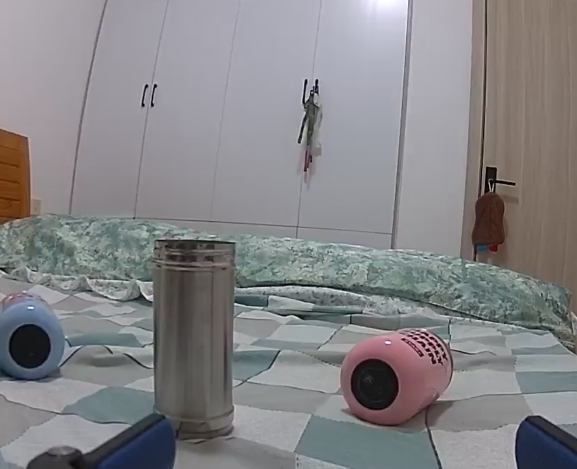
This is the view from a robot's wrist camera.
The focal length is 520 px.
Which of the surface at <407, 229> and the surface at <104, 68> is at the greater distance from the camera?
surface at <104, 68>

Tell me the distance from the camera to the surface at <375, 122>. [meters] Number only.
2.34

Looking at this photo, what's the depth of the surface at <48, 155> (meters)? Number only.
2.50

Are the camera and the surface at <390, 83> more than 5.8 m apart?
No

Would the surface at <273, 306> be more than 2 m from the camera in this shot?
No

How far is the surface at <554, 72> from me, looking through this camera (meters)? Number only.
2.16

